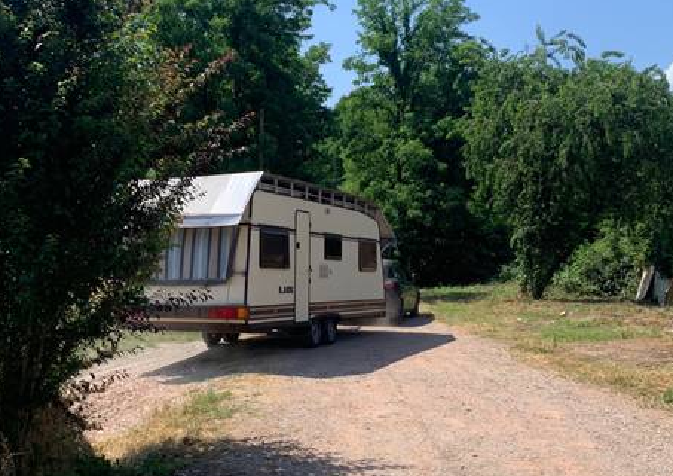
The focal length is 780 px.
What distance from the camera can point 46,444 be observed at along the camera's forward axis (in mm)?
5963

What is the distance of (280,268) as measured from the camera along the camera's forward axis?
42.7 feet

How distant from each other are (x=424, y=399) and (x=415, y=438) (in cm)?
190

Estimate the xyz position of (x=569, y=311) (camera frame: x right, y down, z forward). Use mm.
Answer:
(6633, 2089, 22469)

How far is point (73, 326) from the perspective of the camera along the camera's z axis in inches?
229

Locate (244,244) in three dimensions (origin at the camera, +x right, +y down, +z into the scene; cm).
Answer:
(-144, 10, 1211)

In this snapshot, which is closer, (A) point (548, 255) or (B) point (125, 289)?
(B) point (125, 289)

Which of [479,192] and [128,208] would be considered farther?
[479,192]

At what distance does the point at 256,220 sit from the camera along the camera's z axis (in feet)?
40.6

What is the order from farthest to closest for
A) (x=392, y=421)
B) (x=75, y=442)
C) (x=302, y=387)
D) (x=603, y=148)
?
1. (x=603, y=148)
2. (x=302, y=387)
3. (x=392, y=421)
4. (x=75, y=442)

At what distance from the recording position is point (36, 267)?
5186 millimetres

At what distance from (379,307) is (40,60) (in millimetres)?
12299

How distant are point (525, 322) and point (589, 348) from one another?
17.5 ft

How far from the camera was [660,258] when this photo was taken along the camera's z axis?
87.5 feet

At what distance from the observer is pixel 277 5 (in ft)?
99.3

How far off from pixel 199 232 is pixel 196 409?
12.6 ft

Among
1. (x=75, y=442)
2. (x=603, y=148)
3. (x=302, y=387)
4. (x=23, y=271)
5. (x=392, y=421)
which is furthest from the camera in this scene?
(x=603, y=148)

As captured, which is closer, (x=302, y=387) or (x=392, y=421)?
(x=392, y=421)

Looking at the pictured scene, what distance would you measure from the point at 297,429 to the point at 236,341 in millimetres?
7254

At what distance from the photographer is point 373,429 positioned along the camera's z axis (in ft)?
26.6

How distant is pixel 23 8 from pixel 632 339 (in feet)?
44.6

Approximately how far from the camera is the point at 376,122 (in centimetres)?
3885

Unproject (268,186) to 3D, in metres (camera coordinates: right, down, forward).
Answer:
(-1.13, -0.85, 12.79)
